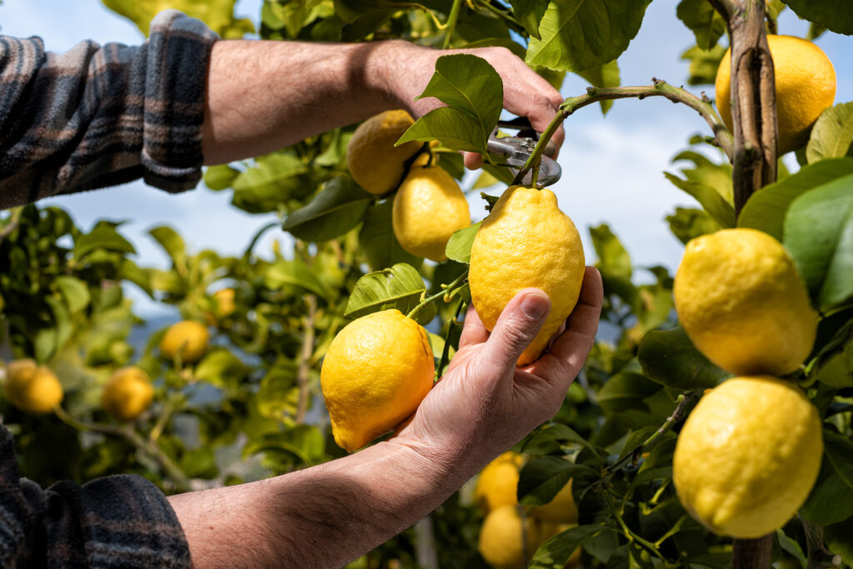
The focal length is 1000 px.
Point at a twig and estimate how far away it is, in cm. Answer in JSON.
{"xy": [628, 94], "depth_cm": 57.8}
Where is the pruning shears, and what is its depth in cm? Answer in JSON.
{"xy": [523, 150], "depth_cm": 67.1}
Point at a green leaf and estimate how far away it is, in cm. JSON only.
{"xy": [461, 103], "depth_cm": 58.7}
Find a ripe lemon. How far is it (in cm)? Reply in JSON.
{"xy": [526, 259], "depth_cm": 55.9}
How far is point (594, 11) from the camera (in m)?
0.58
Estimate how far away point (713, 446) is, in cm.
42.3
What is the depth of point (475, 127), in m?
0.60
